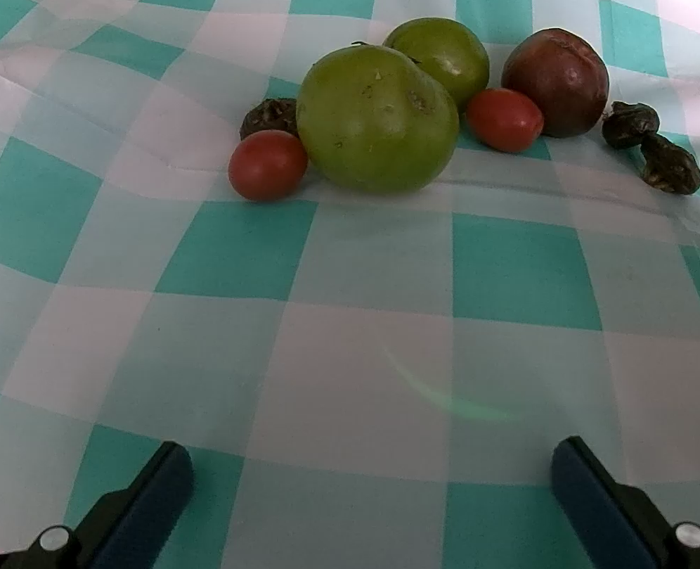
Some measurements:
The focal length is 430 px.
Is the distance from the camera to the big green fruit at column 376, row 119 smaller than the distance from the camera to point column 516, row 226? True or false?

true

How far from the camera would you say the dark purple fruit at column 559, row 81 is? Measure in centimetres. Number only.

17.1

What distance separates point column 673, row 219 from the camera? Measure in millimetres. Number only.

153

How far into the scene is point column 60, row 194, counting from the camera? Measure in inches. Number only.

6.7

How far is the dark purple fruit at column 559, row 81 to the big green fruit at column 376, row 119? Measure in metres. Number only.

0.110

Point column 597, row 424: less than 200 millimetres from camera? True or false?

true

